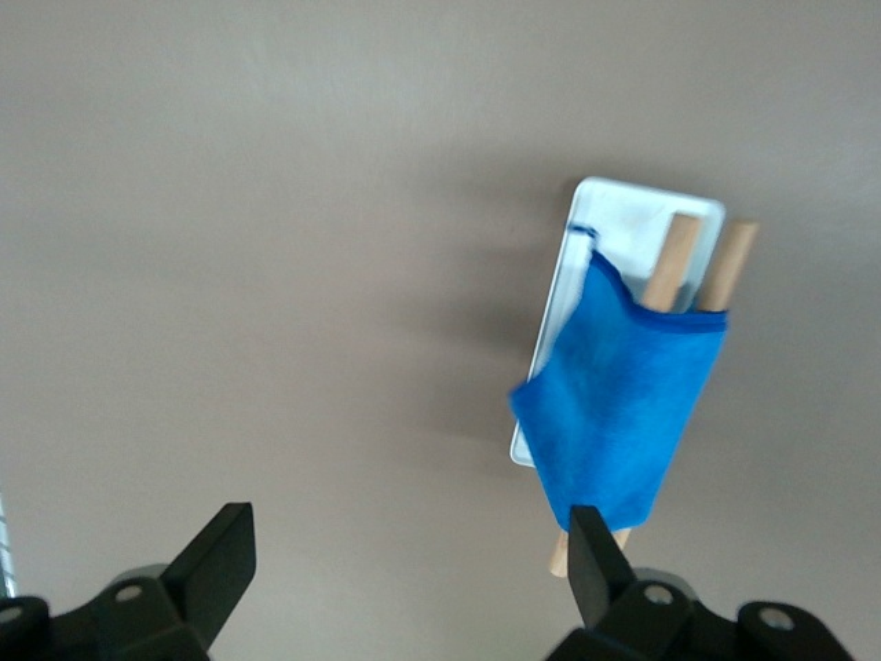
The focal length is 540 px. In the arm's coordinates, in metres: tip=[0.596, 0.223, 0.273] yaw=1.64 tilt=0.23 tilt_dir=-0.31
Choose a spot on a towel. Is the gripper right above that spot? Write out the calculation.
Towel: pixel (625, 398)
Spot straight below the gripper: (460, 311)
Offset right in the image ≈ 0.102 m
Offset up in the image ≈ -0.020 m
Image right, in the arm's axes = (cos(yaw), sin(yaw)) = (cos(1.64), sin(1.64)) = (-0.069, 0.998)
Image up, in the arm's axes = (-sin(yaw), cos(yaw)) = (-0.998, -0.069)
Move = offset right × image right + offset up × image up = 0.102 × (-0.069, 0.998) + (-0.020) × (-0.998, -0.069) = (0.013, 0.103) m
Goal = tip + move = (0.596, 0.223) + (0.013, 0.103) = (0.609, 0.326) m
Length of the move = √(0.013² + 0.103²) = 0.104 m
Lined up (within 0.02 m)? 0.104 ≥ 0.02, so no
